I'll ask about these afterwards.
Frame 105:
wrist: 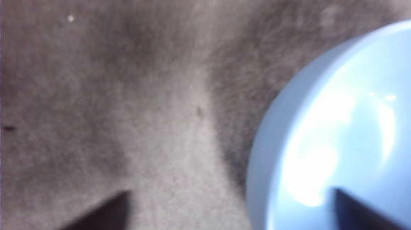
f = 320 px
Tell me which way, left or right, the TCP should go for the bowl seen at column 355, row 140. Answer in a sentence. That's right.
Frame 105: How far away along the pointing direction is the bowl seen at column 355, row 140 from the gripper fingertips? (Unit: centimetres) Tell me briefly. 5.5 centimetres forward.
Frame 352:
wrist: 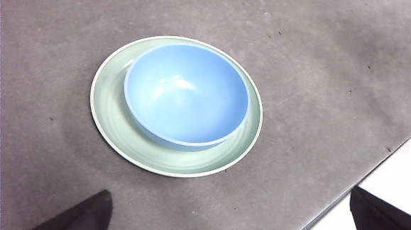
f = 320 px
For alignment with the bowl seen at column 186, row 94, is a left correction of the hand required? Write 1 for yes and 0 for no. 1
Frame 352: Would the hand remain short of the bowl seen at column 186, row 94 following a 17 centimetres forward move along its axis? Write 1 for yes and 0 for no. 1
